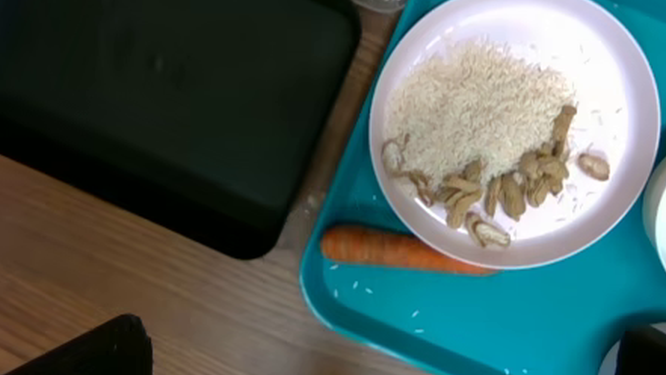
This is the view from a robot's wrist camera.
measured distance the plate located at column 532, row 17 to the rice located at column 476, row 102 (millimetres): 64
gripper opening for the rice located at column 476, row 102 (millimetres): 112
